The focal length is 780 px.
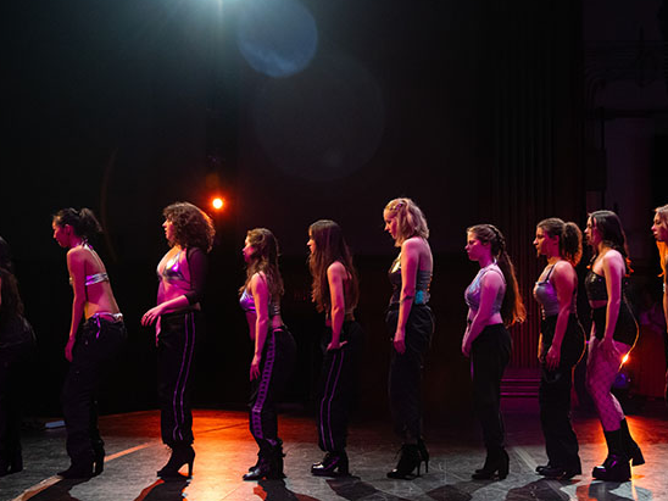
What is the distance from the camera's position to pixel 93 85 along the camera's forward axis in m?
9.33

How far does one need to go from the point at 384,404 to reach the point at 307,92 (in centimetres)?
408

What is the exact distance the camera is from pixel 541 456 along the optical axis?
565 cm

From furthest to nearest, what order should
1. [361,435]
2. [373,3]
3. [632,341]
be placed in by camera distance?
[373,3] → [361,435] → [632,341]

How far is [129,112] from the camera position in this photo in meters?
9.75

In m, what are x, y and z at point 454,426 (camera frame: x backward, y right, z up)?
(-7.25, 1.12, -1.63)

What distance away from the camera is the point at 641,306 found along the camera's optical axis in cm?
915

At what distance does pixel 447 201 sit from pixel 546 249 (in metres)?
4.57

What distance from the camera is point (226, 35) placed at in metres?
9.68

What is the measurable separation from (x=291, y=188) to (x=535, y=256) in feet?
10.2

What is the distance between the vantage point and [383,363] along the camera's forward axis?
334 inches

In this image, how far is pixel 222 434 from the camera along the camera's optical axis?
6833mm

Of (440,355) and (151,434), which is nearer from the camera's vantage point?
(151,434)

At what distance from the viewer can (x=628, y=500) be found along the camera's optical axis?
4.18m

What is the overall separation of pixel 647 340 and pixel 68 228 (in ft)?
23.0

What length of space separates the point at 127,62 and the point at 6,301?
5.50 meters

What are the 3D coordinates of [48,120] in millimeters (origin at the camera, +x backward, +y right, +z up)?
(-8740, -3127, 1430)

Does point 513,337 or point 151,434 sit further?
point 513,337

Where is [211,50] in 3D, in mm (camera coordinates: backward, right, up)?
(-10021, -1551, 2539)

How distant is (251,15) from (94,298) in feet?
21.0

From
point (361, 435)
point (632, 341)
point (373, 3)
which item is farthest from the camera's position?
point (373, 3)

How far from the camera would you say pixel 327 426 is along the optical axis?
4824 mm

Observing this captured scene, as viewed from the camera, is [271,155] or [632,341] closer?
[632,341]
